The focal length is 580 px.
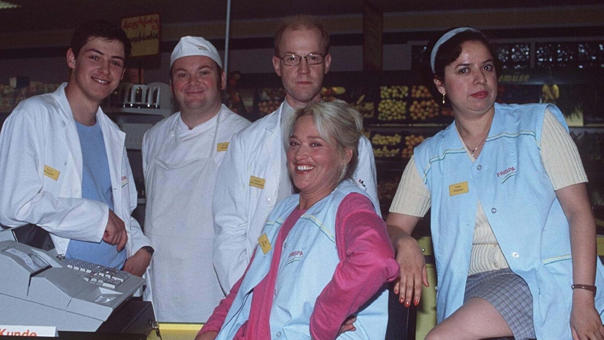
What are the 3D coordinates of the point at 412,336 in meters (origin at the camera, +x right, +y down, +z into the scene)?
(0.42, 0.63, 2.22)

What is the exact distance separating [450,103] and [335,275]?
94 centimetres

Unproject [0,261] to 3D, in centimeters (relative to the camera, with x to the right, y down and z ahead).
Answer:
(-85, 26, 166)

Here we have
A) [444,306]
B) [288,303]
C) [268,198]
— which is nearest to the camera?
[288,303]

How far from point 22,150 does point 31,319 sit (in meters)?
0.93

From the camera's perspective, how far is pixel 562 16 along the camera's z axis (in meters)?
7.66

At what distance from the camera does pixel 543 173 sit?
1.99m

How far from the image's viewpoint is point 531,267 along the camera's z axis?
1.92 metres

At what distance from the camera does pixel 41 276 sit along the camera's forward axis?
1.66 meters

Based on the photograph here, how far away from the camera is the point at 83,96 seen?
2633 mm

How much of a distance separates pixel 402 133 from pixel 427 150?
4271 mm

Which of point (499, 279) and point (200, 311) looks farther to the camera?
point (200, 311)

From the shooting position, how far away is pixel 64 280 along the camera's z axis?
67.4 inches

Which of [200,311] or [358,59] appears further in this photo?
[358,59]

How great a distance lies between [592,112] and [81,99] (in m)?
5.42

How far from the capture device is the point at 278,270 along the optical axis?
194 cm

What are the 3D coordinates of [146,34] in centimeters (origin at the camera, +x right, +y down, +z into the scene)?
(-150, -131, 563)

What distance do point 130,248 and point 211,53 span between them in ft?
3.68

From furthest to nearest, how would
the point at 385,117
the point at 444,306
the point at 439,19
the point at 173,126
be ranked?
the point at 439,19 > the point at 385,117 > the point at 173,126 > the point at 444,306

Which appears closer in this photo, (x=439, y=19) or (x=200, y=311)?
(x=200, y=311)

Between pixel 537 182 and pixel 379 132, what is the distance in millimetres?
4632

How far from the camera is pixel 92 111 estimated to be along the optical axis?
8.83 feet

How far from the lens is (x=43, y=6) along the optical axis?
27.1 feet
